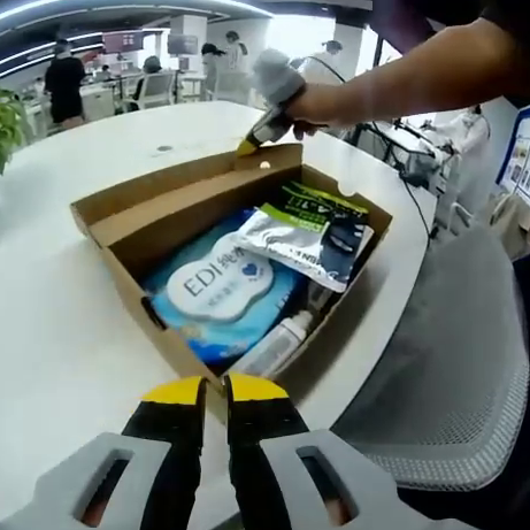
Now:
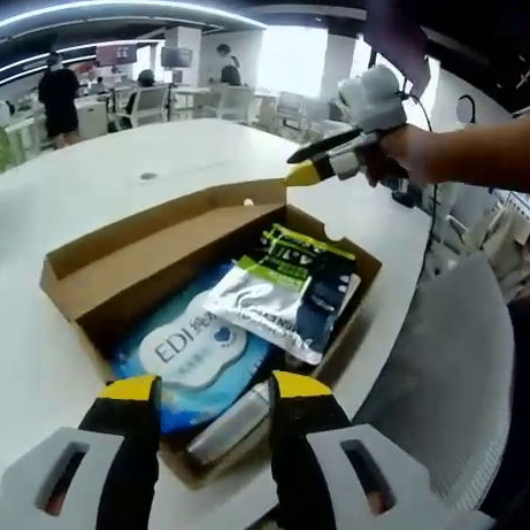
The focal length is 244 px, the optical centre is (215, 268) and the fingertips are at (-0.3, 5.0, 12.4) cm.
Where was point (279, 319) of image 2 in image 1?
[303, 254]
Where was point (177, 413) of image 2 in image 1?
[206, 346]
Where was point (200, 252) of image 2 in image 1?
[226, 195]
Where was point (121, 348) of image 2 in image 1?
[149, 283]
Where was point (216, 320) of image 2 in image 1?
[243, 256]
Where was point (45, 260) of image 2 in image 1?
[71, 208]
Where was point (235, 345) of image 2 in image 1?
[262, 279]
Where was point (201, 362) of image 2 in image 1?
[230, 295]
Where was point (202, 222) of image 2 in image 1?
[223, 179]
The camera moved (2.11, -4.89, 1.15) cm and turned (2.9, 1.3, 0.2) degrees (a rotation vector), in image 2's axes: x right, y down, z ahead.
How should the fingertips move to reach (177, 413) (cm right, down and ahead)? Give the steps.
In image 1: (206, 346)
Lens distortion: too large to triangulate
Depth: about 17.7 cm
Right of the camera: about -3.2 cm
Down from the camera: about 12.2 cm
From the fingertips = (right, down, depth) - fingertips = (-3.2, 12.2, 17.7) - (-0.3, 5.0, 12.4) = (-2.9, 7.2, 5.3) cm
Would the fingertips close on that exact spot? no
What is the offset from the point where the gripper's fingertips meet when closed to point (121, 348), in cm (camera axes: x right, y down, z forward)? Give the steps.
In image 1: (149, 283)
Lens distortion: too large to triangulate
Depth: about 21.1 cm
Right of the camera: about -9.0 cm
Down from the camera: about 7.7 cm
From the fingertips = (right, down, depth) - fingertips = (-9.0, 7.7, 21.1) - (-0.3, 5.0, 12.4) = (-8.7, 2.7, 8.7) cm
Would the fingertips close on that exact spot? no
